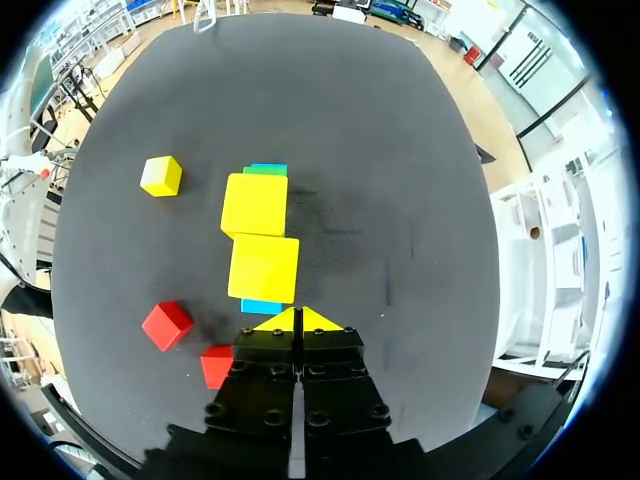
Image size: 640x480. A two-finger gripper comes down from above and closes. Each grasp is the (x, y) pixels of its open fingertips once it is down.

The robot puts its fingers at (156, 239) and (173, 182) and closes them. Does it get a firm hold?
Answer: No

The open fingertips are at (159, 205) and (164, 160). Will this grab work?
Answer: Yes

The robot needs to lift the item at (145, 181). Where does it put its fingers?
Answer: [[139, 178], [194, 188]]

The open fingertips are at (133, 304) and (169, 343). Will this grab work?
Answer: No

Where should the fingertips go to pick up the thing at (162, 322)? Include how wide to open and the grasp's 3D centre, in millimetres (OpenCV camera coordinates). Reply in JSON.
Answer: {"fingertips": [[154, 303], [193, 345]], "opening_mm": 53, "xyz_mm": [-118, 80, 147]}

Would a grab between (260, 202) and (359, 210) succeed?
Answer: No

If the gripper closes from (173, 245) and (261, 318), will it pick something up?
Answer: No

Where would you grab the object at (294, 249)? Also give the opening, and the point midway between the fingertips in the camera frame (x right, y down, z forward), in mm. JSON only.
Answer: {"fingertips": [[216, 243], [314, 246]], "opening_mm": 59, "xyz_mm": [-24, 7, 122]}

